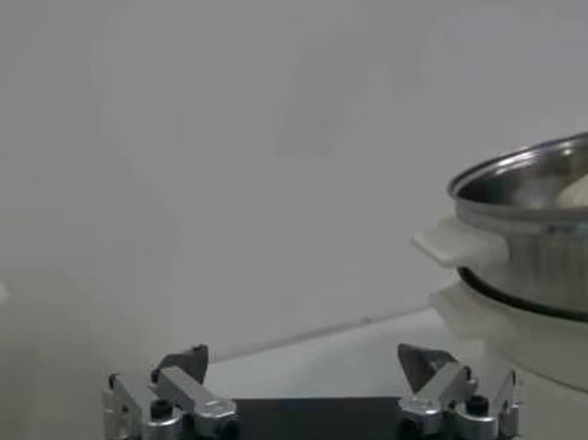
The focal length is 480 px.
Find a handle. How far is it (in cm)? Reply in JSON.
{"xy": [459, 245], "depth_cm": 33.3}
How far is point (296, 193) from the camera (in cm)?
65.5
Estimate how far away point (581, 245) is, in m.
0.272
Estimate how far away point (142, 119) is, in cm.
62.0
